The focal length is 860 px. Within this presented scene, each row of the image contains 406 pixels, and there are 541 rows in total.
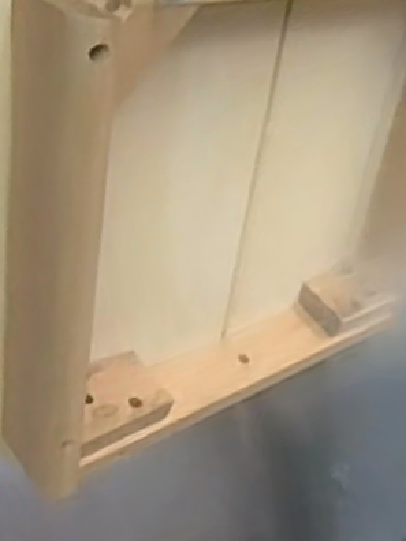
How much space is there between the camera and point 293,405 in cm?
234.5

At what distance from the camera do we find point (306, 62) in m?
0.63

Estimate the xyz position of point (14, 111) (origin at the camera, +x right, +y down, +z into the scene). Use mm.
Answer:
(-104, -88, 489)

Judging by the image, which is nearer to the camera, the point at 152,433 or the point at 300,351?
the point at 152,433

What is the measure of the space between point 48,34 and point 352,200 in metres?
0.41

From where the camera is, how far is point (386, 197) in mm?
793

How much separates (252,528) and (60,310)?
2.06m

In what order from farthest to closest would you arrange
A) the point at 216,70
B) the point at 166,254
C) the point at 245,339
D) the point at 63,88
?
the point at 245,339, the point at 166,254, the point at 216,70, the point at 63,88

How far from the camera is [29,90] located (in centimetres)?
47.2

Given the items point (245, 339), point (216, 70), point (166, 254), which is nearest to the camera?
point (216, 70)

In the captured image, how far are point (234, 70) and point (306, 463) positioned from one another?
6.217 feet

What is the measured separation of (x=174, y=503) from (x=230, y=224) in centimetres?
169.4

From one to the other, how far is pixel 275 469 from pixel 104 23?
2.11 meters

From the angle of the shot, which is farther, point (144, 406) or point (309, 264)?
point (309, 264)

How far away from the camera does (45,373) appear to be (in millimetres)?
544

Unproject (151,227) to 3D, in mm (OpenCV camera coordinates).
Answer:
(-36, -30, 614)

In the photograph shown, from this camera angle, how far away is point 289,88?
63.1 centimetres

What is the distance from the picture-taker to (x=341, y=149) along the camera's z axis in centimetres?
73.3

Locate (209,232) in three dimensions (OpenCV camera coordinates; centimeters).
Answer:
(0.5, -2.8, 65.3)

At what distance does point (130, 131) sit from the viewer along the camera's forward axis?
56.0 cm

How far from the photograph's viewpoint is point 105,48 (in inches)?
17.02

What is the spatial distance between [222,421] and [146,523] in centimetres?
37.9

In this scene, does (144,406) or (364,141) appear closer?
(144,406)
